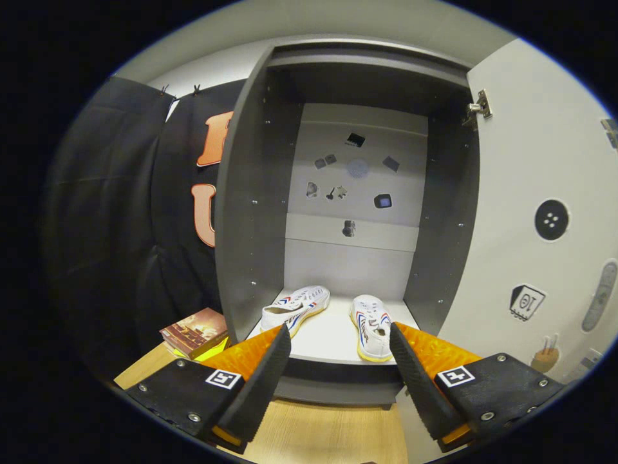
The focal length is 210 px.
Looking at this photo, is the surface at (x=263, y=321) or the surface at (x=257, y=229) farther from where the picture was taken? The surface at (x=257, y=229).
How far from the surface at (x=263, y=321) is the shoe cabinet at (x=250, y=193)? No need to be exact. About 24 cm.
distance from camera to the shoe cabinet at (x=250, y=193)? No need to be exact. About 33 cm.
